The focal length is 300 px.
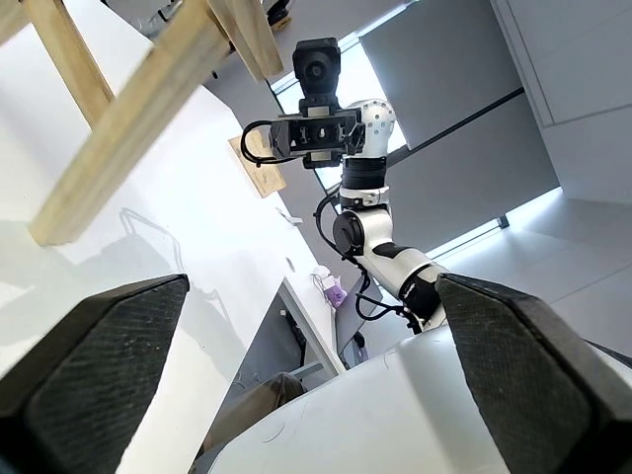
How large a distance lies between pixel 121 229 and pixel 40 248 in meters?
0.099

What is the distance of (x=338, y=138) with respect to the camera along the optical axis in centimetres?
29.1

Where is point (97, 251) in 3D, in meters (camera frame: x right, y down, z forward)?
(-0.212, -0.007, 0.291)

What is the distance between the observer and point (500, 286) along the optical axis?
7.9 cm

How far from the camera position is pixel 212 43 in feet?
0.617

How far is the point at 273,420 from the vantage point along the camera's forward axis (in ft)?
0.803

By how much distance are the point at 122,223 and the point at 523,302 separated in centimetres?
38.7

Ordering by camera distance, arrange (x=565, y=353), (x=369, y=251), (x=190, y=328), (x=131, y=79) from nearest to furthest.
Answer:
1. (x=565, y=353)
2. (x=131, y=79)
3. (x=190, y=328)
4. (x=369, y=251)

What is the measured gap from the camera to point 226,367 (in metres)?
0.389

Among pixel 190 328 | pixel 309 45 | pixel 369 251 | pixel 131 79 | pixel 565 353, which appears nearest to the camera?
pixel 565 353

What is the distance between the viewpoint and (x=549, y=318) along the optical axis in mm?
63

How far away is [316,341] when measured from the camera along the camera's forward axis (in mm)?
907

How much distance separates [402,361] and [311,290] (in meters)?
0.852

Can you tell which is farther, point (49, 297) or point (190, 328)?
point (190, 328)

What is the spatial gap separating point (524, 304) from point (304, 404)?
0.216 metres

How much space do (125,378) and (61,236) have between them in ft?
0.825

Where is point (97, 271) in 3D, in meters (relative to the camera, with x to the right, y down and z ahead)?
(-0.202, 0.011, 0.278)

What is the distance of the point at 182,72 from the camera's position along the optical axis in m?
0.193

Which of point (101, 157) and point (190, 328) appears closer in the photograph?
point (101, 157)

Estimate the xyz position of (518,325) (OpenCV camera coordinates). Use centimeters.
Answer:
(4.2, 1.4, 6.3)

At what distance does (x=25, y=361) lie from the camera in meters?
0.051

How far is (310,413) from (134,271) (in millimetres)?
235

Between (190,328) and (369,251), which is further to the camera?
(369,251)
